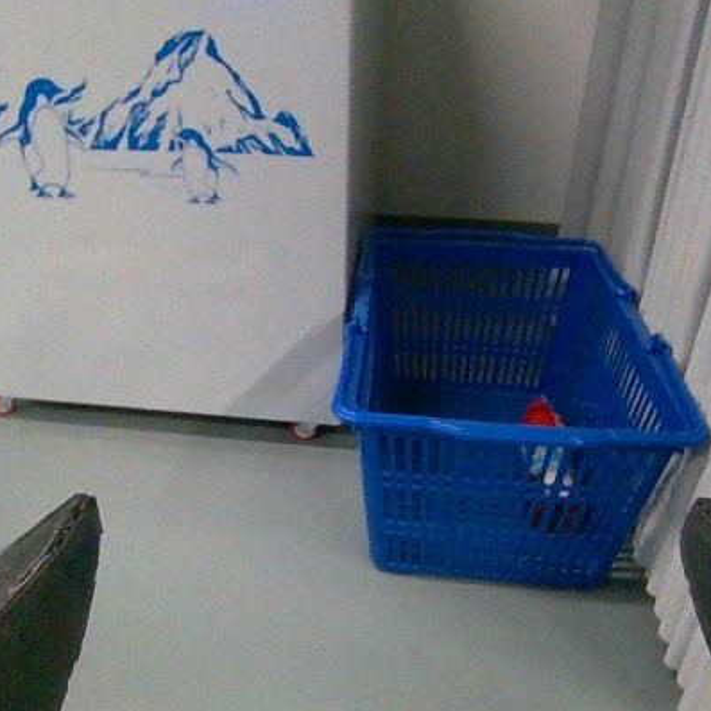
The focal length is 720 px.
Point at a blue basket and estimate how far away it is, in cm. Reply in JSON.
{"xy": [470, 498], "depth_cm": 73.5}
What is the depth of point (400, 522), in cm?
76.3
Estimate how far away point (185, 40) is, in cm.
70.6
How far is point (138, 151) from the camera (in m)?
0.772
